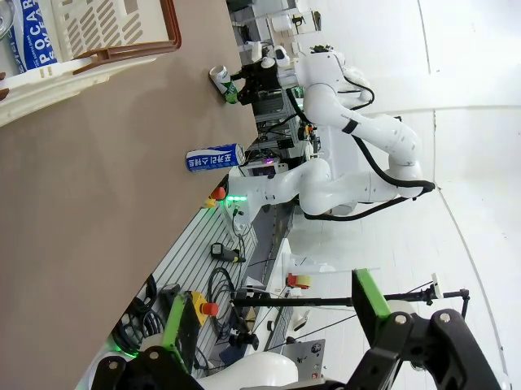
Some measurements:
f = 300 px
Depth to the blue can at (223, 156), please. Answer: 66.5 cm
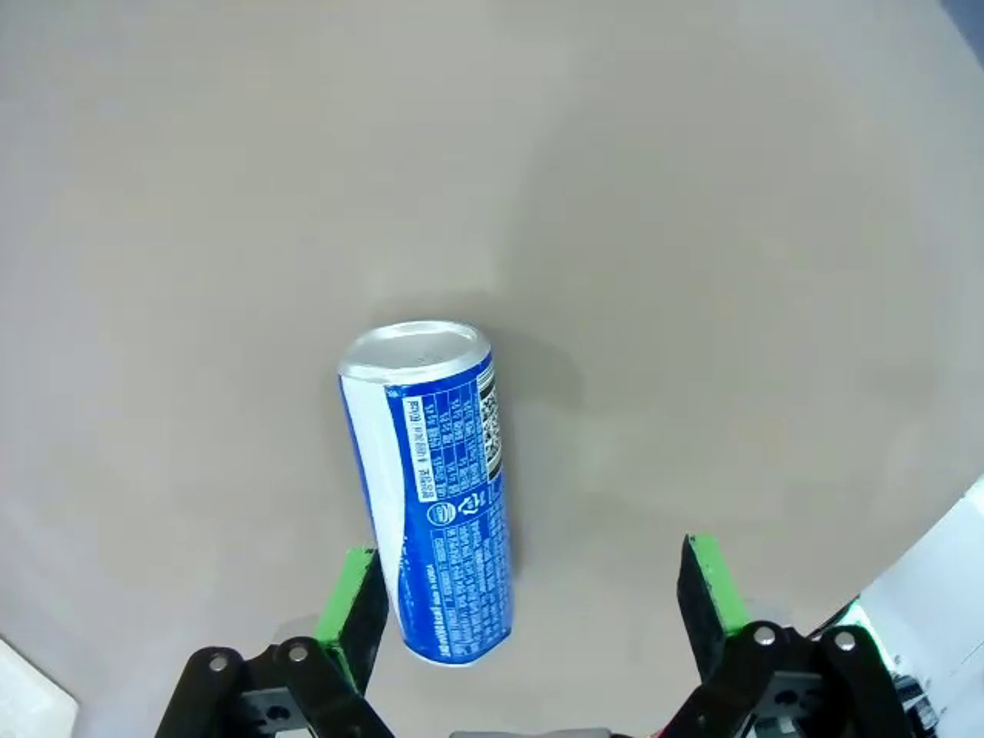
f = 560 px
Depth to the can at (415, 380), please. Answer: 15.5 cm
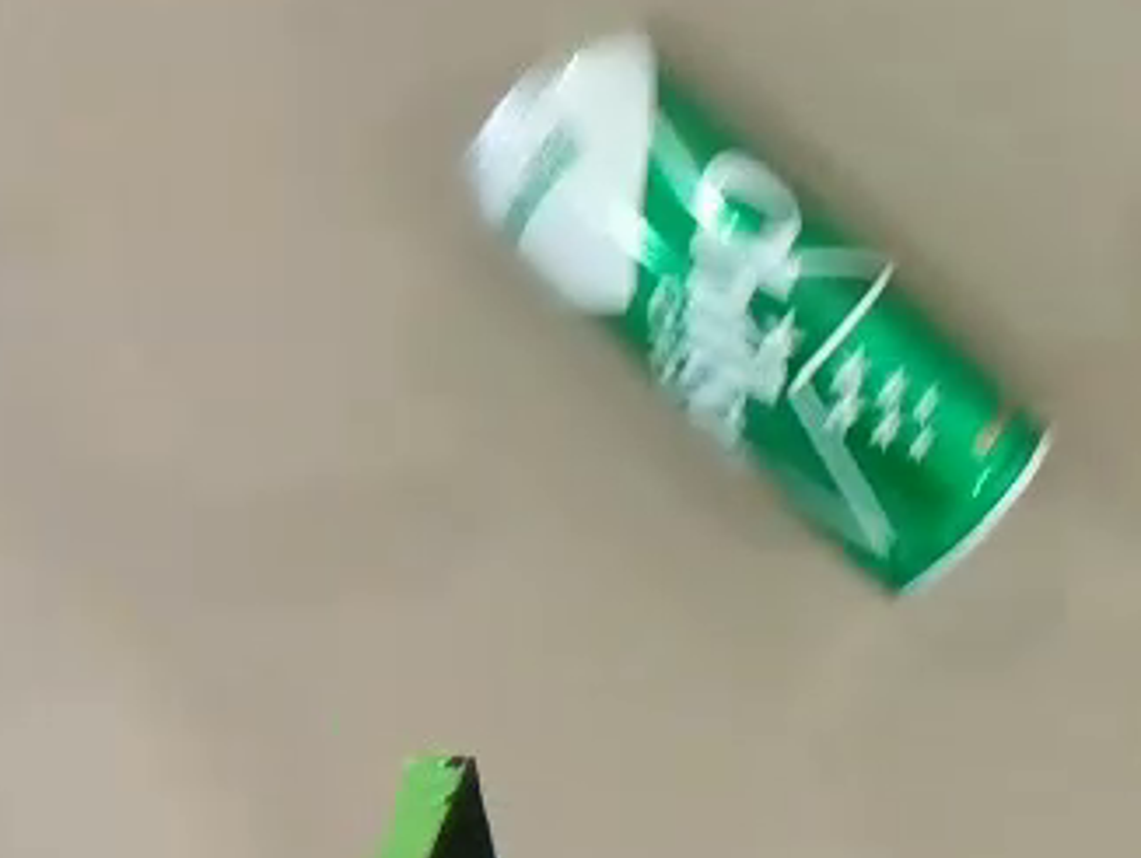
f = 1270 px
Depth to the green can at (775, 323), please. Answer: 23.7 cm
